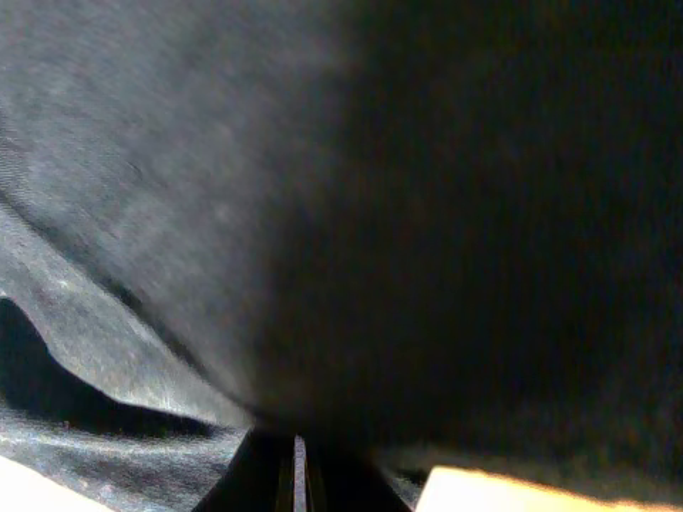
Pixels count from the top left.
Tell me how far into the scene the surface at (399, 413) sits, measured from the camera. Report lengths in cm. Answer: 9.4 cm
Distance of the surface at (557, 293) from the lens? Report lengths in cm. Answer: 8.3 cm
Does the camera see the surface at (319, 485) at a greater distance than the surface at (437, 370)? Answer: No
How far back from the lens is the surface at (641, 467)? Report lengths in cm. Answer: 9.2 cm
Where along the depth axis is the surface at (423, 454), counting from the camera? Report lengths in cm. Answer: 9.9 cm
Estimate depth: the surface at (345, 394). Report lengths in cm. Answer: 9.3 cm
What distance is there between the surface at (319, 485) and the surface at (345, 394)? Report lengths in cm. Answer: 3.2 cm
Kindly provide the distance between the surface at (423, 454) and the surface at (437, 370). Report lengths in cm. Answer: 2.3 cm
